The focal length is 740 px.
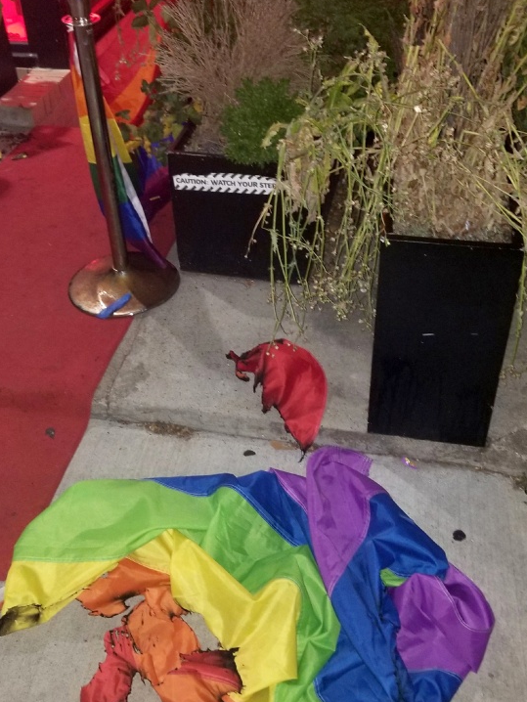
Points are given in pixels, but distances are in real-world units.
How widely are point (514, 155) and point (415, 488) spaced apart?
99 centimetres

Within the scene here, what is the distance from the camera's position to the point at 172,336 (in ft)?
8.56

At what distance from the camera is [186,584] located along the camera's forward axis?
6.05 ft

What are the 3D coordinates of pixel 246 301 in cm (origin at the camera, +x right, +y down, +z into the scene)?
(-6, -19, 275)

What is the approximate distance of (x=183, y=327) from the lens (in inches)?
104

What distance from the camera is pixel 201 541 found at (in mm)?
1918

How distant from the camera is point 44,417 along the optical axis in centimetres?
241

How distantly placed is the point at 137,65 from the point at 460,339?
12.3ft

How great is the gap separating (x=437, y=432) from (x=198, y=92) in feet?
4.88

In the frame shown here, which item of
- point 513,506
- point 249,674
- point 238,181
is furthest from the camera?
point 238,181

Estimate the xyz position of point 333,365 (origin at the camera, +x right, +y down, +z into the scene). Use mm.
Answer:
(233, 45, 2478)

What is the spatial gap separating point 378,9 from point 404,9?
0.12m

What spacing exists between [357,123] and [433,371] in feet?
2.32

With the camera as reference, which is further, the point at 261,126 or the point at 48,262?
the point at 48,262

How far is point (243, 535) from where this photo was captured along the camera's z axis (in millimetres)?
1939

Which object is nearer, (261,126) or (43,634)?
(43,634)

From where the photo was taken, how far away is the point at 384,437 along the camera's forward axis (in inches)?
89.6

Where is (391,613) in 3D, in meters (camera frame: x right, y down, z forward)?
(0.30, 0.62, 1.82)

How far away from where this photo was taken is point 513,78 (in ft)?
5.82

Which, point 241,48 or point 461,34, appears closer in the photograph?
point 461,34

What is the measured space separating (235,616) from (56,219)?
7.08 feet

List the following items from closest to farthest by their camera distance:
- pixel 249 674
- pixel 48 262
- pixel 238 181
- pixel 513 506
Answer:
pixel 249 674, pixel 513 506, pixel 238 181, pixel 48 262

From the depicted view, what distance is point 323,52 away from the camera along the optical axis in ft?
9.39
